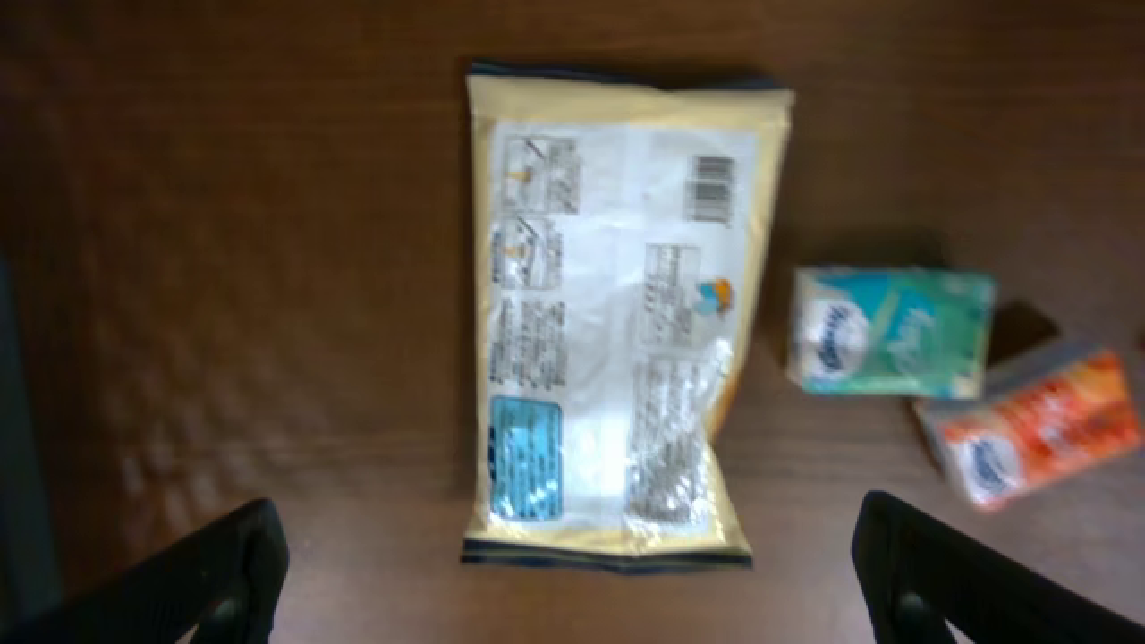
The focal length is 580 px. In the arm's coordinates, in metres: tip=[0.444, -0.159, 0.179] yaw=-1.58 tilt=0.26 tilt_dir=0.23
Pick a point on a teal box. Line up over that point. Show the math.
Teal box: at (888, 324)
Spot straight below the gripper: (594, 329)
Gap right in the image ≈ 0.121 m
Gap up in the image ≈ 0.005 m
Image right, in the arm's axes = (cos(yaw), sin(yaw)) = (cos(-1.58), sin(-1.58)) = (-0.009, -1.000)
Image up, in the arm's axes = (-sin(yaw), cos(yaw)) = (1.000, -0.009)
Move = gap right × image right + gap up × image up = 0.121 × (-0.009, -1.000) + 0.005 × (1.000, -0.009) = (0.004, -0.121) m
Goal = tip + move = (0.444, -0.159) + (0.004, -0.121) = (0.448, -0.280) m
Length of the move = √(0.004² + (-0.121)²) = 0.121 m
Lined up before the move (within 0.02 m)? 0.121 ≥ 0.02, so no
